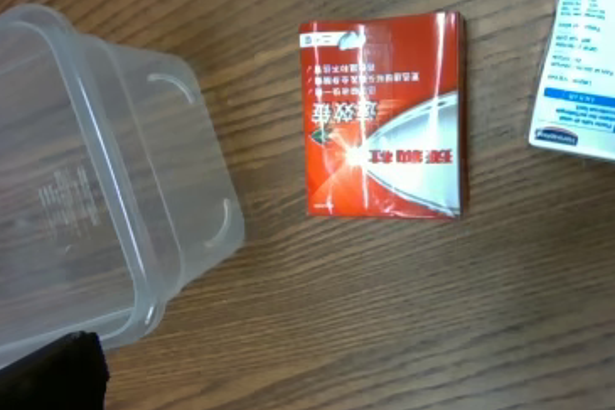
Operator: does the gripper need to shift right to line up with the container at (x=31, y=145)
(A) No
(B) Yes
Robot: A
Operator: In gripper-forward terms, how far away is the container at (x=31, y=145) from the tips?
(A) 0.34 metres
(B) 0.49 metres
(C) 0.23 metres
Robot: C
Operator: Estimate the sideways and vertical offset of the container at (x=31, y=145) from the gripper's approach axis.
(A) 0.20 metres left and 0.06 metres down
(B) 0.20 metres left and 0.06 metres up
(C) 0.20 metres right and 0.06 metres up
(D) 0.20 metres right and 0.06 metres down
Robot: A
